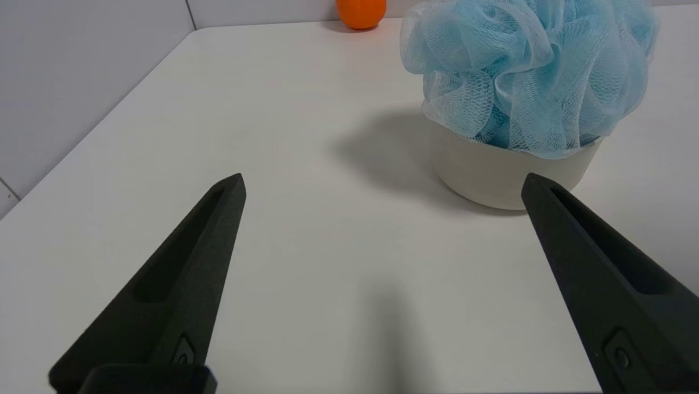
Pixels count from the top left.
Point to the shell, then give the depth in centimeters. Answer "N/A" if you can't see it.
N/A
How far back from the surface at (9, 302) is the surface at (285, 50) along the optical axis, in centimeters?
Something like 28.7 centimeters.
Please determine how far apart the surface at (161, 257) and the surface at (358, 336) are. Answer in centimeters.
About 13.4 centimeters.
How far away from the viewer does the bowl sit, in centimeters? Answer "N/A" if you can't see it.
22.3 centimeters.
